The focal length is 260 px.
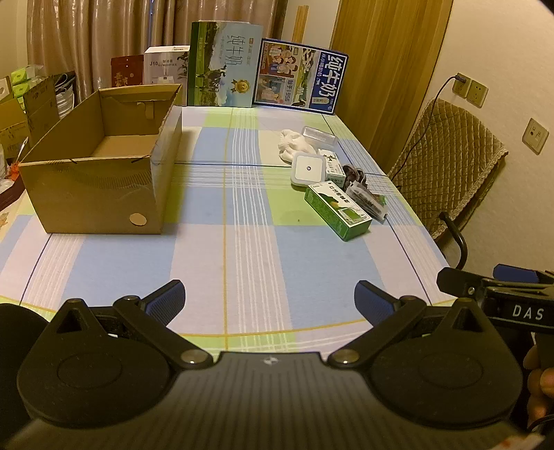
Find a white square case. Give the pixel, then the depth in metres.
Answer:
(307, 170), 0.471 metres

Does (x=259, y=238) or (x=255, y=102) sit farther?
(x=255, y=102)

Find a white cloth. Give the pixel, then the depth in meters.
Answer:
[294,143], 0.528 meters

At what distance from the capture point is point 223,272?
322 millimetres

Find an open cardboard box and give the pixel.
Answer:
(100, 162)

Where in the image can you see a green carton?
[337,211]

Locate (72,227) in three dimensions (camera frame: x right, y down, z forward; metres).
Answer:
(-0.294, 0.011, 0.301)

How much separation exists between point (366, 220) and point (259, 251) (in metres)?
0.179

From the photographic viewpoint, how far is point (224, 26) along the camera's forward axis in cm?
54.9

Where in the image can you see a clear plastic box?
(319, 135)

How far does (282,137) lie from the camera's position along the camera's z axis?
0.556 metres

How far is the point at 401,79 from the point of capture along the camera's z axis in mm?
851

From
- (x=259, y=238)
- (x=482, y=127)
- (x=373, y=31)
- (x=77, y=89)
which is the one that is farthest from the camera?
(x=77, y=89)

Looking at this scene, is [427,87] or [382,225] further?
[427,87]

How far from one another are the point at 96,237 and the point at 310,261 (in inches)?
12.48

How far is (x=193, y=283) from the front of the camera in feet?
0.989

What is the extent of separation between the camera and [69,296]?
0.242 metres

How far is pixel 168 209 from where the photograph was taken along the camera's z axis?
388mm

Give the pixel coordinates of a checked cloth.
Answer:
[242, 242]

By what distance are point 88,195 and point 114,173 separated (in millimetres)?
56

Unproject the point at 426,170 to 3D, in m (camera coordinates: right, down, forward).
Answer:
(0.620, -0.196, 0.880)

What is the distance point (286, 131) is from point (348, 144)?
0.215m

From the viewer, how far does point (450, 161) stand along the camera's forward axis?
76.3 centimetres
